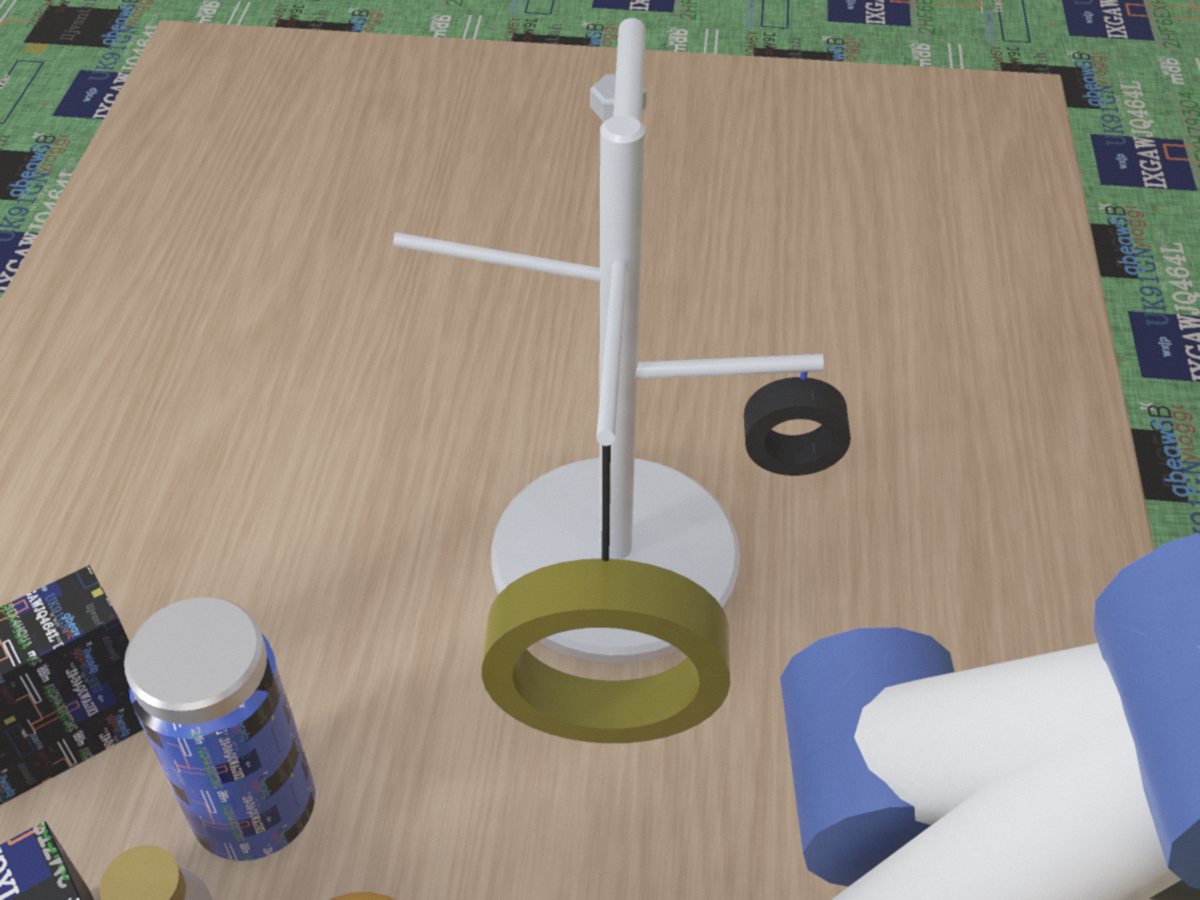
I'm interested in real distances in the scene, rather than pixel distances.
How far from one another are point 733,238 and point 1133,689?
67.8 cm

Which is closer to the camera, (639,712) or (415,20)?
(639,712)

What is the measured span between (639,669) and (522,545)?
0.10 meters

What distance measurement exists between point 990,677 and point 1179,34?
224.9cm

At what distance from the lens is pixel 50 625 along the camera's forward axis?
2.094 ft

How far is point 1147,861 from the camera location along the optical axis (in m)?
0.32

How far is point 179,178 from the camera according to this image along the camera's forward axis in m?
1.00

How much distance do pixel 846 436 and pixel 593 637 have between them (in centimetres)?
17.2

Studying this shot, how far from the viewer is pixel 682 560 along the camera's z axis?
2.496 feet

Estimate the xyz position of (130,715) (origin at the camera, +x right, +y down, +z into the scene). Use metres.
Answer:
(-0.233, 0.132, 0.692)

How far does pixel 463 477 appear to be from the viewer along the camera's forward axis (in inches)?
32.21

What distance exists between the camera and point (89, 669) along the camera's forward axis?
653 millimetres

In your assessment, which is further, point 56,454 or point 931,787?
point 56,454

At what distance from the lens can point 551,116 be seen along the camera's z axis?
41.54 inches

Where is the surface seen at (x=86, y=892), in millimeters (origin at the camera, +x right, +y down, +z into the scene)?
(-229, 197, 621)

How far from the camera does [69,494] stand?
31.85 inches

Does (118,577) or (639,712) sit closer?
(639,712)

